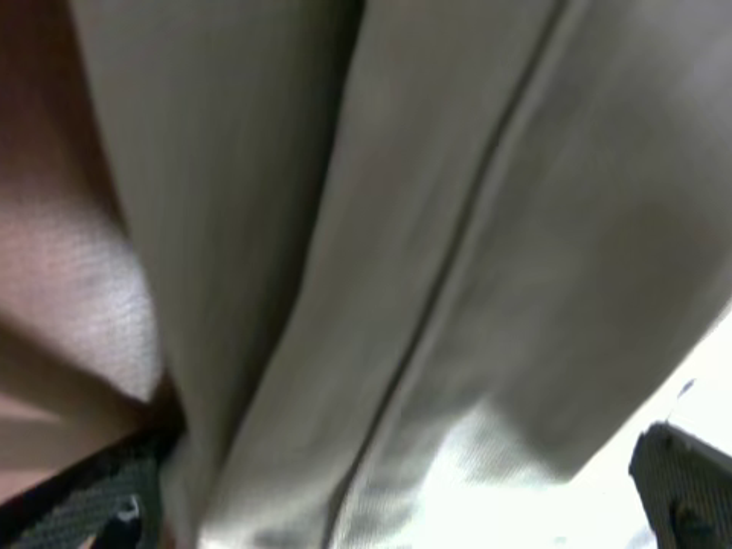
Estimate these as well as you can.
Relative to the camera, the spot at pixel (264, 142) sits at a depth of 7.4 centimetres.
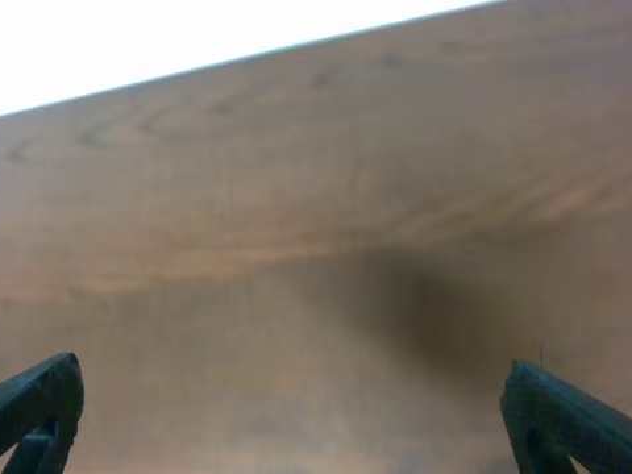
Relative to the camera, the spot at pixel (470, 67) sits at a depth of 51.2 centimetres.
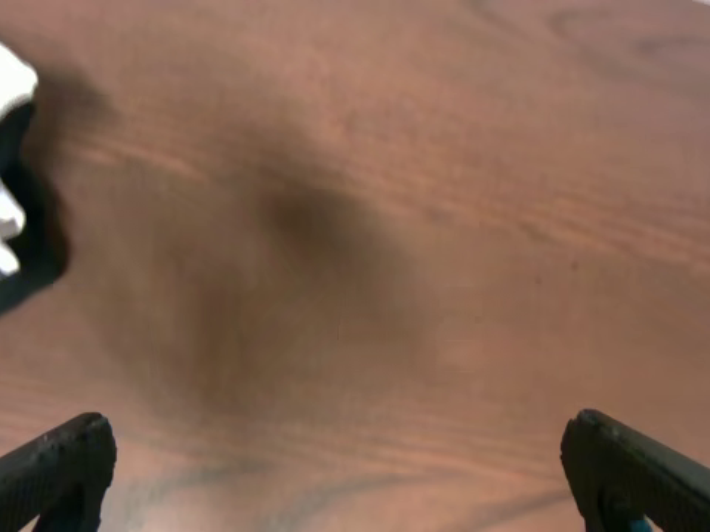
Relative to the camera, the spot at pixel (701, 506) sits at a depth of 6.2 centimetres.
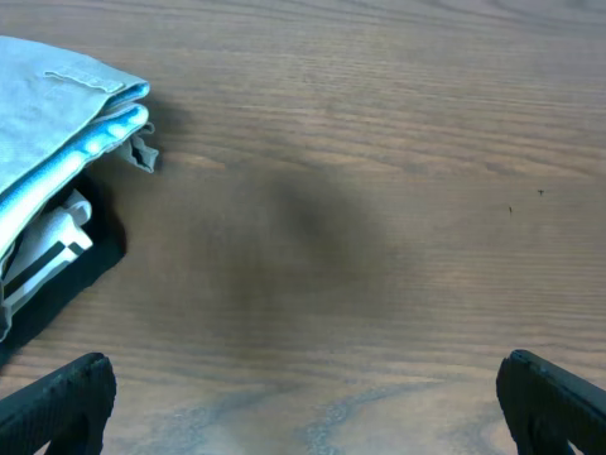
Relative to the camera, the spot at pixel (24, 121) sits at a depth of 21.4 centimetres.
